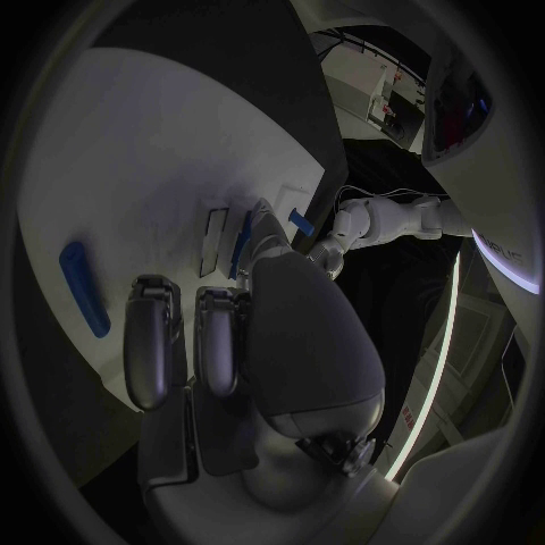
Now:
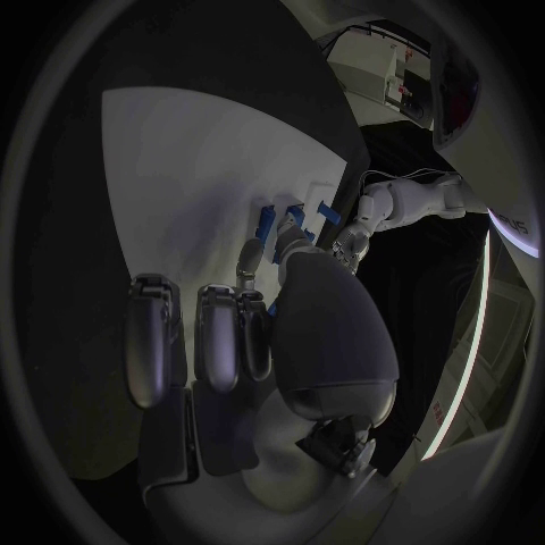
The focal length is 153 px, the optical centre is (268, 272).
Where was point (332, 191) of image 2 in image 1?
[306, 198]
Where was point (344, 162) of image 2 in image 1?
[322, 170]
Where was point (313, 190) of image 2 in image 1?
[285, 194]
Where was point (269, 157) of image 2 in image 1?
[228, 145]
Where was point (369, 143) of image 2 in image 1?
[348, 157]
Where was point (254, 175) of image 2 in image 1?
[205, 166]
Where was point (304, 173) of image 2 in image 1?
[275, 173]
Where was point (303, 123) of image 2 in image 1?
[279, 111]
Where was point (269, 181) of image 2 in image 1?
[227, 176]
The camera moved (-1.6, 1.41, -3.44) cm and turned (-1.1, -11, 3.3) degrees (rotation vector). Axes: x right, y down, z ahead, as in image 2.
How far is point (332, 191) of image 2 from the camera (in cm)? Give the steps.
In image 1: (306, 198)
Lens distortion: too large to triangulate
Depth ≈ 30.0 cm
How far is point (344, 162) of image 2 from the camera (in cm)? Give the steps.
In image 1: (322, 170)
Lens distortion: too large to triangulate
Depth ≈ 28.5 cm
